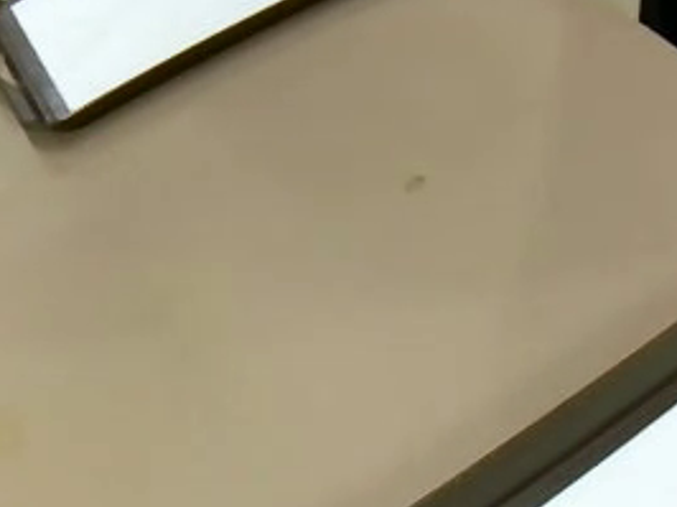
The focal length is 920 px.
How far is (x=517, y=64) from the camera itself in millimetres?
687

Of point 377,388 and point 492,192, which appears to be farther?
point 492,192

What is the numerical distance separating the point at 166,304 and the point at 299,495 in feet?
0.56

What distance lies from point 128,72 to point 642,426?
19.93 inches

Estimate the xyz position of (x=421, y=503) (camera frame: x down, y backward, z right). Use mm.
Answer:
(126, -454, 43)

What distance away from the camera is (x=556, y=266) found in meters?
0.57

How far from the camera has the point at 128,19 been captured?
80.7 cm

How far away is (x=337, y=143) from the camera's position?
26.13 inches

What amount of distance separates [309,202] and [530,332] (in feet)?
0.60

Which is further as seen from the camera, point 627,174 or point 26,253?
point 26,253

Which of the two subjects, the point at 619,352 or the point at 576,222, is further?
the point at 576,222

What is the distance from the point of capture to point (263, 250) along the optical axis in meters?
0.61

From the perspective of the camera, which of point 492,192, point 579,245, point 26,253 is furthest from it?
point 26,253

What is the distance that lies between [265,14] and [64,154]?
0.20m

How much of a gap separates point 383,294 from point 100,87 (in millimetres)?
333

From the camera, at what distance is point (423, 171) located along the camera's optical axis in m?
0.63

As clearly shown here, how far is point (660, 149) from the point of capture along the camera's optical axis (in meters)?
0.61

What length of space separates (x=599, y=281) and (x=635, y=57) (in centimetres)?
21.7

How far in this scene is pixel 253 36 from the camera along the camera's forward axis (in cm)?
76.3

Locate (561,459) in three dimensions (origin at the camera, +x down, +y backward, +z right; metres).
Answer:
(0.109, -0.477, 0.121)

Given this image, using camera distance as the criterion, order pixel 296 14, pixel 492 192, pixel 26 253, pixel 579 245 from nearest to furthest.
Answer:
pixel 579 245, pixel 492 192, pixel 26 253, pixel 296 14

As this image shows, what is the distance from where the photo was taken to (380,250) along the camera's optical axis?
0.60 m

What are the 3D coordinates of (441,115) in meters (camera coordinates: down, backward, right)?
(-0.101, -0.663, 0.075)
